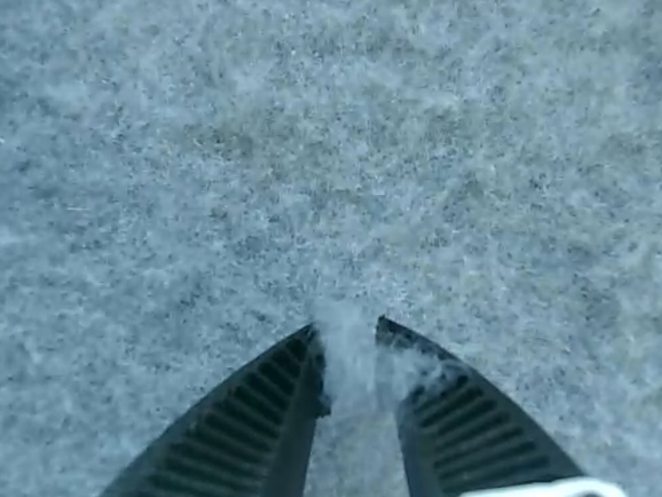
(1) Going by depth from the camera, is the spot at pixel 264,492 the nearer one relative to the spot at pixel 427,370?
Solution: yes
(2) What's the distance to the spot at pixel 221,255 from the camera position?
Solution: 14.0cm
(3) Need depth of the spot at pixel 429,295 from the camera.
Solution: 13.4cm
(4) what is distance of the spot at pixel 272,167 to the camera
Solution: 14.1cm
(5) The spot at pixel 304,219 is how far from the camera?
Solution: 13.9cm
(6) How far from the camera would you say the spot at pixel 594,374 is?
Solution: 12.9cm
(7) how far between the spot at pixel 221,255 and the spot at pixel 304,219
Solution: 2.1cm
